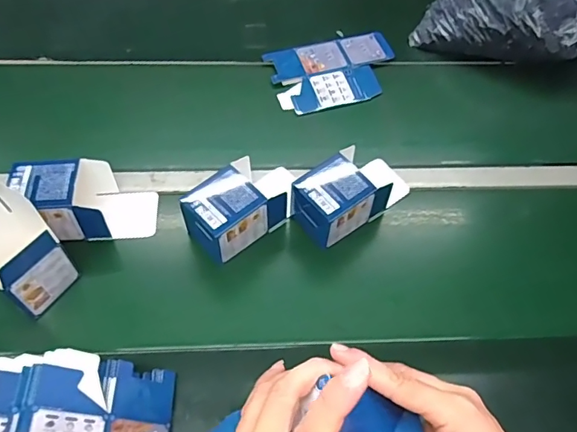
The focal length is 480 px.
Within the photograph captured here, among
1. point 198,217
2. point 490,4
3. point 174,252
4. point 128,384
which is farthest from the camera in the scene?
point 490,4

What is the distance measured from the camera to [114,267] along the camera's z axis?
68.4 centimetres

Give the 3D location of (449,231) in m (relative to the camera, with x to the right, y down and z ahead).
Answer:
(0.246, 0.023, 0.726)

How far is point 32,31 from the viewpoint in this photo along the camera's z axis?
0.894m

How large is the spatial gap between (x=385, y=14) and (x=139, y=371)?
2.534 feet

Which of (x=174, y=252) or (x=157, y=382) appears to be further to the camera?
(x=174, y=252)

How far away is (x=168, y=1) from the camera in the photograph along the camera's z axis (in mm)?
958

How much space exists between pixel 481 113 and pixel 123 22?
70.2cm

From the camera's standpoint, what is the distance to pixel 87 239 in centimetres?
67.7

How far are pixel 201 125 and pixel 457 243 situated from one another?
0.453m

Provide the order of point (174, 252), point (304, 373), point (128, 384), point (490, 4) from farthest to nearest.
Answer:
point (490, 4)
point (174, 252)
point (128, 384)
point (304, 373)

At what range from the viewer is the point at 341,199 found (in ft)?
2.119

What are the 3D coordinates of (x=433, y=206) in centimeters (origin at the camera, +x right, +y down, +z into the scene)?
(22.7, -1.5, 74.9)

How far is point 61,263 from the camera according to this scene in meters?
0.617

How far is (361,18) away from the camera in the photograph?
3.067 ft

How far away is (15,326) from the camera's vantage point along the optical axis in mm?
628

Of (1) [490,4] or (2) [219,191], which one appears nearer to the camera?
(2) [219,191]

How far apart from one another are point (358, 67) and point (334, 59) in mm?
46

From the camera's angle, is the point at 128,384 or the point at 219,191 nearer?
the point at 128,384

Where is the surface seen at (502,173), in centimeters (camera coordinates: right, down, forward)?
(35.4, -7.0, 78.7)

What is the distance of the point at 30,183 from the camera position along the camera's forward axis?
642 millimetres

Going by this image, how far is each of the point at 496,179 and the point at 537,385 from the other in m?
0.331

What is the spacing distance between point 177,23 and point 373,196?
0.545 meters
